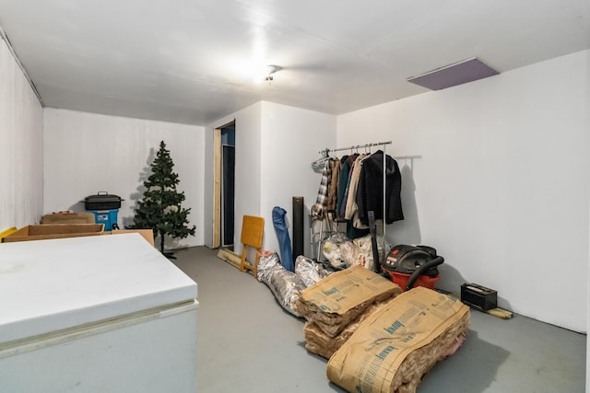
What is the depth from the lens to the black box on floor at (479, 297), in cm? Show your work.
Opposite edges: (460, 291), (497, 303)
Real span across the view ≈ 37.9 cm
Span in pixels = √((497 − 460)² + (303 − 291)²) = 39 px
Focal length ≈ 300 px
Depth = focal length × real span / span in pixels = 300 × 37.9 / 39 = 291.5 cm
